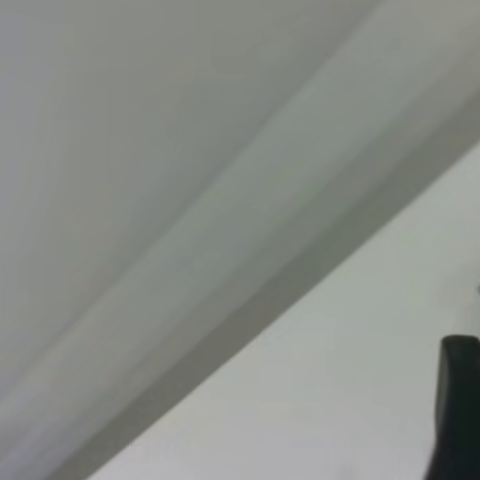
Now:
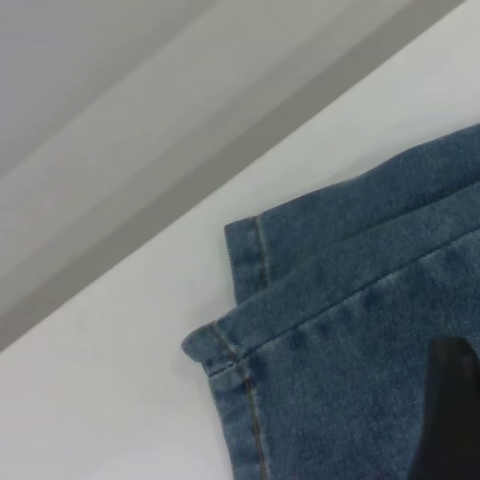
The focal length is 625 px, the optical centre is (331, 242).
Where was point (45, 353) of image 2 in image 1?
[297, 341]
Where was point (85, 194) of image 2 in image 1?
[323, 167]
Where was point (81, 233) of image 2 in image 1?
[321, 210]
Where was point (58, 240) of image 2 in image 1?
[298, 219]
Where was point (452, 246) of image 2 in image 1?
out of view
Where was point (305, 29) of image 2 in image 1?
out of view
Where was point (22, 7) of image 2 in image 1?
out of view
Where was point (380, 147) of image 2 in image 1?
out of view
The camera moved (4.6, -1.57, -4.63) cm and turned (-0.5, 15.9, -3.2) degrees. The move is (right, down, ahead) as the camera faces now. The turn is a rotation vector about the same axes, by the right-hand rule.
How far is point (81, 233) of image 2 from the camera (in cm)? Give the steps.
Same point in image 1: (321, 210)
Lens distortion: small
Corrected for the turn = (321, 210) rotated by (0.5, -15.9, 3.2) degrees = (144, 197)
Parallax in x = 144 - 81 = 63 px
Pixels from centre = 144 - 331 = -187 px
Depth = (focal length · move right - pixels from centre · move ahead) / parallax = (625 · 4.6 - (-187) · (-4.63)) / 63 = (2875 - 865.81) / 63 = 2009.19 / 63 = 31.9 cm
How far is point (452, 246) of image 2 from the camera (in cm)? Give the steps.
Same point in image 1: out of view, so can't triangulate
Depth ≈ 26.5 cm
